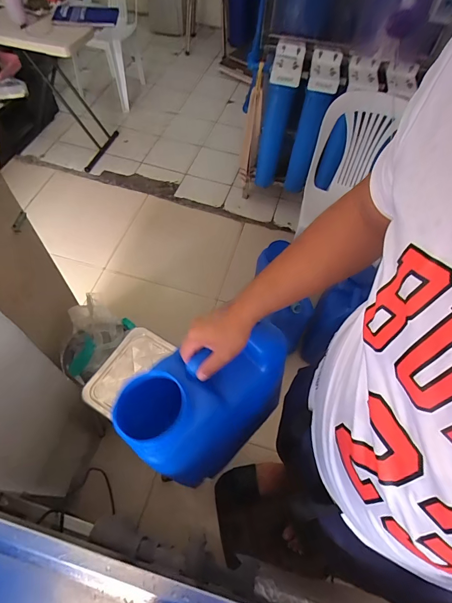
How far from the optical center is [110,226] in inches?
78.56

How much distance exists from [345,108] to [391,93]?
0.170 metres

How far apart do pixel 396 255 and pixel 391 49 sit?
1.472 m

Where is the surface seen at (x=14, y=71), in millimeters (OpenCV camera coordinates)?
(-1198, -1306, 1983)

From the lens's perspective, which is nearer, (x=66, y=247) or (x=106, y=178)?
(x=66, y=247)

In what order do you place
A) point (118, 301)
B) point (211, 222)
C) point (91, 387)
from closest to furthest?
1. point (91, 387)
2. point (118, 301)
3. point (211, 222)

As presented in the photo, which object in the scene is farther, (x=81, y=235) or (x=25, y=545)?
(x=81, y=235)

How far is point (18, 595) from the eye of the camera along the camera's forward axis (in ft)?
1.469

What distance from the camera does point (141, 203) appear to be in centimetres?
203.8

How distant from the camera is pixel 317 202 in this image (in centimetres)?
161.3

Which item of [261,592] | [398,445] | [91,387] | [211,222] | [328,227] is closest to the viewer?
[398,445]

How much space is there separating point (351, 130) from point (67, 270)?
148.6 cm

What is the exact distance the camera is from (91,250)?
1900 mm

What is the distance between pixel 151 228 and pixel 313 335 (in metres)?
1.171

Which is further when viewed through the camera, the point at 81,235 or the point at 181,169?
the point at 181,169

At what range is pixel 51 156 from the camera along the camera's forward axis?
216.0 cm

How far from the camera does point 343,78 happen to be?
54.30 inches

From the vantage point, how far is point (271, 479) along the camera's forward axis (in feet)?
4.313

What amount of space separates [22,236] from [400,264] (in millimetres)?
1063

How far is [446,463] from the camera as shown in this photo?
248 millimetres

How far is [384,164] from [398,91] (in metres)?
1.228

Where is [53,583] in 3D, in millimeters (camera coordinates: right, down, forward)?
(-225, 366, 454)

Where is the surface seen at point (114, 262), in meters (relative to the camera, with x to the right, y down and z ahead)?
(-0.634, -0.218, 1.979)
